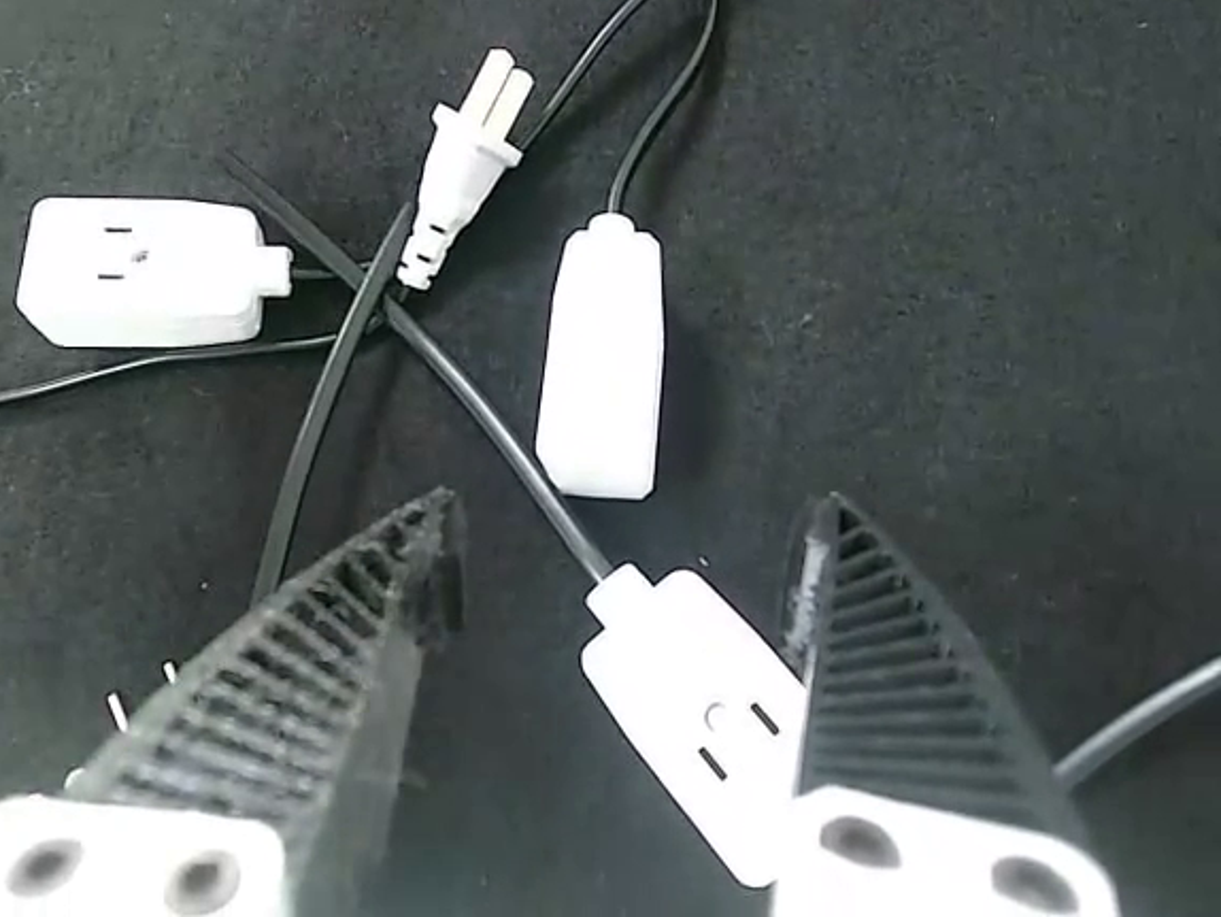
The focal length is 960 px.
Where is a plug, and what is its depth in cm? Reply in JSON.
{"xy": [460, 164], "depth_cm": 21.2}
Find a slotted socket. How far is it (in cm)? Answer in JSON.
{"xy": [149, 273], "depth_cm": 21.3}
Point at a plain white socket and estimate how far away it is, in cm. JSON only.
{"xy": [607, 354], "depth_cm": 18.2}
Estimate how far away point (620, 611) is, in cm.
17.9
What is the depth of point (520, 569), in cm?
19.9
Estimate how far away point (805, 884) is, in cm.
7.3
